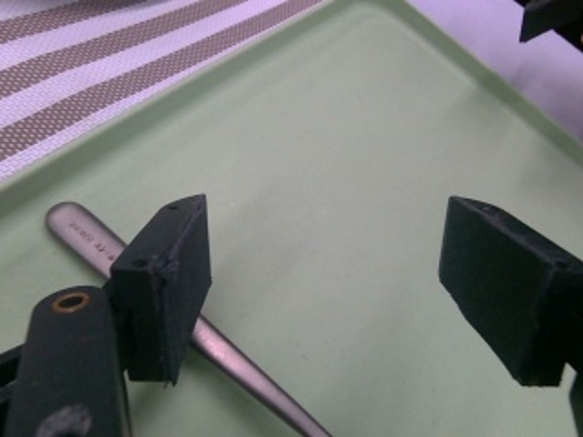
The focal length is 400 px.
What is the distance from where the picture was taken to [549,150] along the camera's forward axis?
0.922ft

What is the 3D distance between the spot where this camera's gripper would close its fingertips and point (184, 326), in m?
0.048

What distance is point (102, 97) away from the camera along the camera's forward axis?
0.160m

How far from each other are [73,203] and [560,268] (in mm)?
134

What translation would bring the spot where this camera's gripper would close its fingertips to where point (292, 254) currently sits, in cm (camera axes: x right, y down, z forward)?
(-0.8, 1.2, 4.3)

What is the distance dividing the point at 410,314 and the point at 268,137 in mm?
98

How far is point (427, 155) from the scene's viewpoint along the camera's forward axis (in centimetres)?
22.1

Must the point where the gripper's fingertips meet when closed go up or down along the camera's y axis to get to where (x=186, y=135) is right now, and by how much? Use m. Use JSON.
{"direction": "up", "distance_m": 0.036}

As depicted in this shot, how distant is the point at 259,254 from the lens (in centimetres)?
14.9

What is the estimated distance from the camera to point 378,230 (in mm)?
179

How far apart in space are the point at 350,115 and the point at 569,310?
0.161 m

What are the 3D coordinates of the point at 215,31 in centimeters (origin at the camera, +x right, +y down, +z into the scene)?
(-4.0, -9.9, 20.8)

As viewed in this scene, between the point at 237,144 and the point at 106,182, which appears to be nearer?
the point at 106,182

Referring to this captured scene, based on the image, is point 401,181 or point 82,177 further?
point 401,181

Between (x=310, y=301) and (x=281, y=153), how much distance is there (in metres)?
0.068

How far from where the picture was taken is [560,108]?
0.326 m

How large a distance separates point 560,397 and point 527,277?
14.1 centimetres

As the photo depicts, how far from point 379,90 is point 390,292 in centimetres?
12.8

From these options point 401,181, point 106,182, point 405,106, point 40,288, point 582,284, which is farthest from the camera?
point 405,106

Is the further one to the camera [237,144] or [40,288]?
[237,144]

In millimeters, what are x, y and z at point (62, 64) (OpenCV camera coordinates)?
(-94, -63, 160)

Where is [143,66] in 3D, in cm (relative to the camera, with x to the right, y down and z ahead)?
(-6.7, -6.8, 17.6)

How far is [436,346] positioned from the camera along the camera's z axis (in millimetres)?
160

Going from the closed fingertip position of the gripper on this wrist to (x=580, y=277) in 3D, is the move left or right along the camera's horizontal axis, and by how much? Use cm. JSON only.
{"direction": "right", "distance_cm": 4.0}

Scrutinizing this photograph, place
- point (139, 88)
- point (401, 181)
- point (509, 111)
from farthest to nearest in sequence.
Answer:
point (509, 111), point (401, 181), point (139, 88)

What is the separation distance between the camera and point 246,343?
131 mm

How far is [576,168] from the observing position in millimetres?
280
